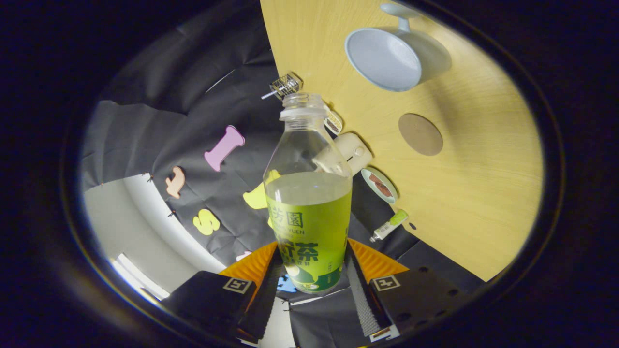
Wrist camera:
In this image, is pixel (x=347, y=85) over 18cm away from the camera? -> Yes.
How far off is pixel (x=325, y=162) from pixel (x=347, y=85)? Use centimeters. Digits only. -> 37.5
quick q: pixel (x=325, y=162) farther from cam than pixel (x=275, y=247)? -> No.
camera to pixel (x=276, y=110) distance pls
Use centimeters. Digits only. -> 74.7
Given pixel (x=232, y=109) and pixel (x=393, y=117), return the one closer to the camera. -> pixel (x=393, y=117)
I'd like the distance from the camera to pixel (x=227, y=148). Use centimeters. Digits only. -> 80.2
